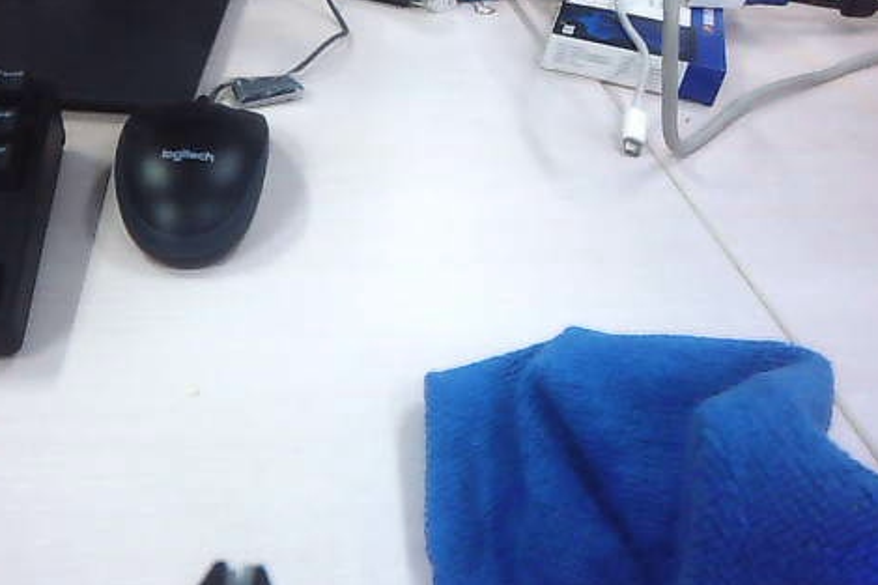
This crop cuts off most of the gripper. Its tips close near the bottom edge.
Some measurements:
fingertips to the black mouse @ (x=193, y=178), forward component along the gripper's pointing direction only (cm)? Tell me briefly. Around 22.7 centimetres forward.
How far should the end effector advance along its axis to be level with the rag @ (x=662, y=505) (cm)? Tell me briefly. About 9.6 centimetres, forward only.
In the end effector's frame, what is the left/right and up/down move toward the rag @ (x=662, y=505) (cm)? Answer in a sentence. It's 9.7 centimetres to the right and 9.0 centimetres down in the gripper's frame.
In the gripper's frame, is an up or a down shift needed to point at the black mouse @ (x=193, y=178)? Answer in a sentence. Shift down.
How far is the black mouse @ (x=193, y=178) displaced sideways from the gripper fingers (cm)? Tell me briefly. Close to 4.1 centimetres to the left.
